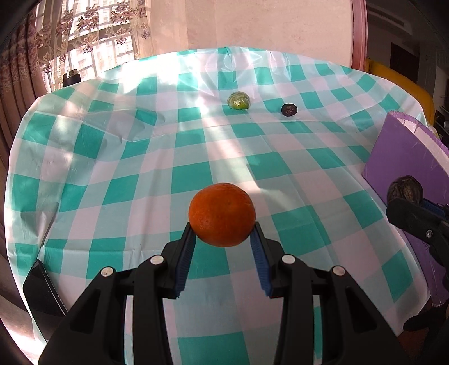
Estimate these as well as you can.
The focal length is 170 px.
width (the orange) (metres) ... 0.041
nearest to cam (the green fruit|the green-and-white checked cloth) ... green-and-white checked cloth
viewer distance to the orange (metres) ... 0.098
